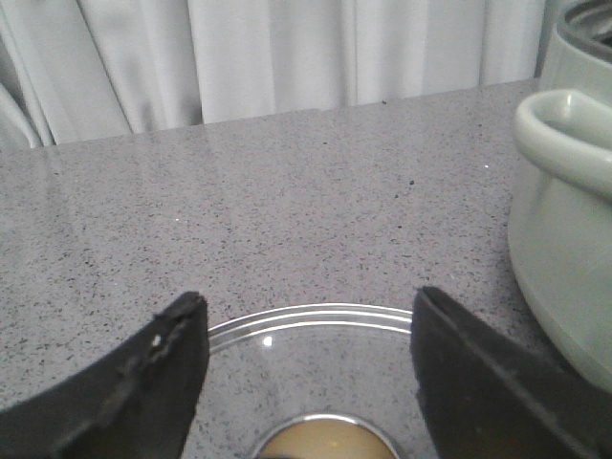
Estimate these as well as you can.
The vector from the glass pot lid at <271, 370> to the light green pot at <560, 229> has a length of 14 cm.
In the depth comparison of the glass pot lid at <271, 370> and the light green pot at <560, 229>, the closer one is the light green pot.
